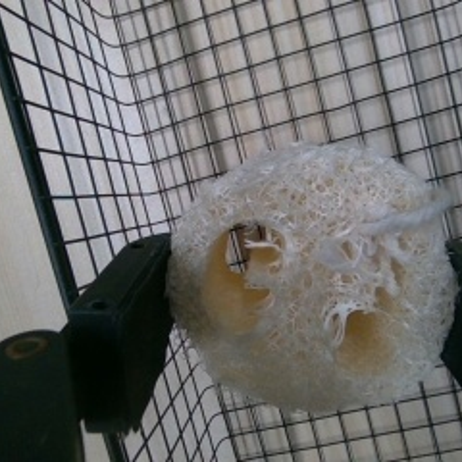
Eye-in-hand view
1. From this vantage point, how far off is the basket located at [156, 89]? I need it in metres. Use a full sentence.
The distance from the camera to the basket located at [156, 89] is 0.184 metres.
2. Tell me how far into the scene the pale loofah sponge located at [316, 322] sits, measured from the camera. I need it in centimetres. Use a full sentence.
The pale loofah sponge located at [316, 322] appears at a camera distance of 7.3 centimetres.
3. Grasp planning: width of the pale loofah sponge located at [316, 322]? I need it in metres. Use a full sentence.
The real-world width of the pale loofah sponge located at [316, 322] is close to 0.054 metres.
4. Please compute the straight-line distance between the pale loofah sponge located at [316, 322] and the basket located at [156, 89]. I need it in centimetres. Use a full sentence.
The 3D distance between the pale loofah sponge located at [316, 322] and the basket located at [156, 89] comes to 14.6 centimetres.
